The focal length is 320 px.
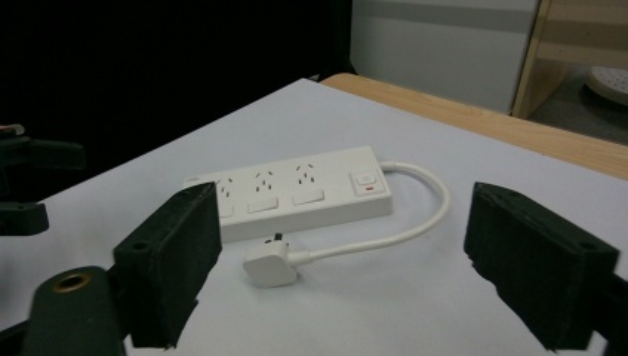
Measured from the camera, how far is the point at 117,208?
0.378 meters

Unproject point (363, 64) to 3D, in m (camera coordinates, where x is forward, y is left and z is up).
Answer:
(1.676, -0.261, 0.589)

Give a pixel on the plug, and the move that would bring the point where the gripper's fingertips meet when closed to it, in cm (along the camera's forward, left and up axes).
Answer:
(271,264), offset (13.5, 4.1, -6.0)

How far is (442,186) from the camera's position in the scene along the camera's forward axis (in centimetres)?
30.0

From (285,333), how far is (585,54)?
1348mm

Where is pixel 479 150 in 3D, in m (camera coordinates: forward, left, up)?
(0.362, -0.187, 0.031)

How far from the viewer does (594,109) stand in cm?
138.2

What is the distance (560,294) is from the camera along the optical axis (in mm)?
67

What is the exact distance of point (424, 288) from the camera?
24.4cm

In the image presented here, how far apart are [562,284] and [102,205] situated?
0.445m

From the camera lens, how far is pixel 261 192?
0.324 metres

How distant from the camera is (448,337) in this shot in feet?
0.702

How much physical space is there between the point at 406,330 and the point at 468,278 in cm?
6.5

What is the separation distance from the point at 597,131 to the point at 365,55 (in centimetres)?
103.9

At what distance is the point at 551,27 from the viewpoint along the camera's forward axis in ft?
3.566

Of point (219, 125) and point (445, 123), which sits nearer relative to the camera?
point (445, 123)

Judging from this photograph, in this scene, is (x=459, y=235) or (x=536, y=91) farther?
(x=536, y=91)

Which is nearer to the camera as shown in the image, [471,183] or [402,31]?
[471,183]
